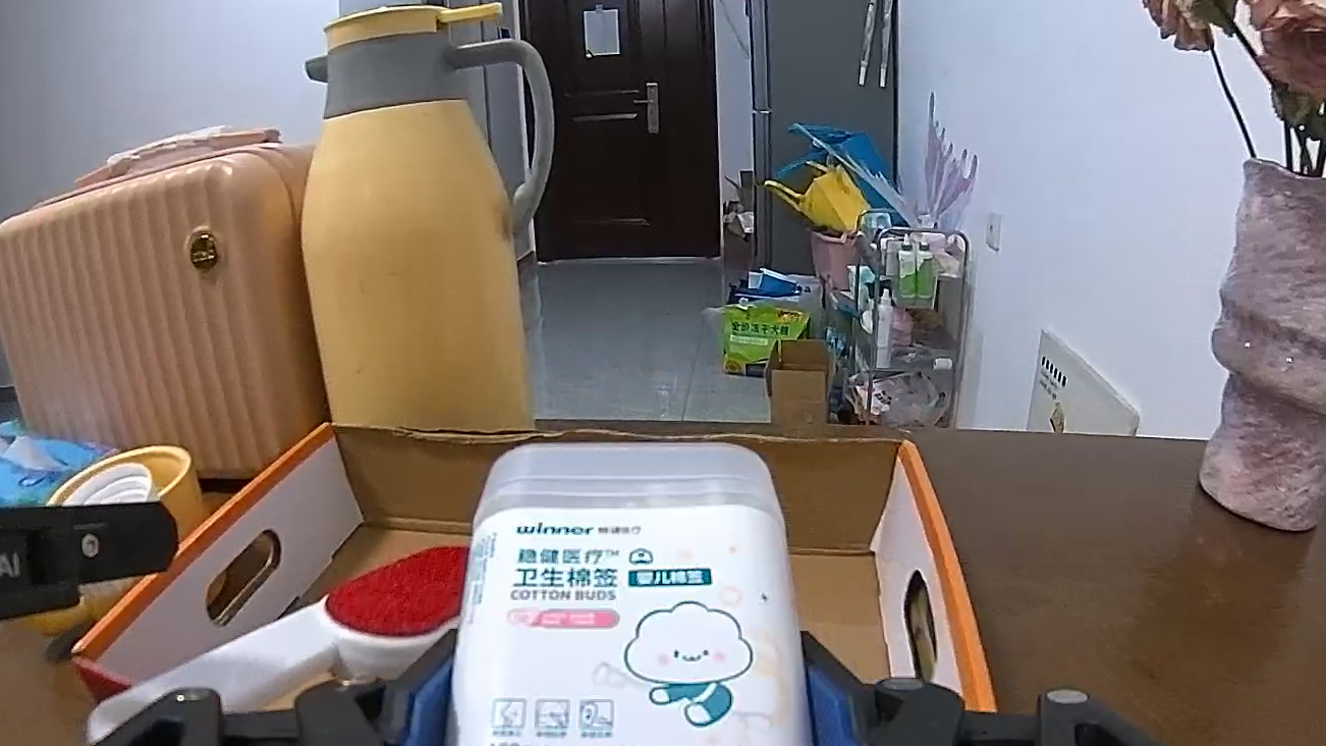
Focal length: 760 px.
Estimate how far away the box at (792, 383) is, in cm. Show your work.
Physical size ≈ 17.6 cm
Opposite edges: (767, 383), (830, 383)
Apparent size = 830 - 767 = 63 px
Distance = focal length * physical size / apparent size = 760 * 17.6 / 63 = 212.3 cm
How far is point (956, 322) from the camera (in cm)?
185.9
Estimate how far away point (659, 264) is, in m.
4.45
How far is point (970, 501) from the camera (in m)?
0.45
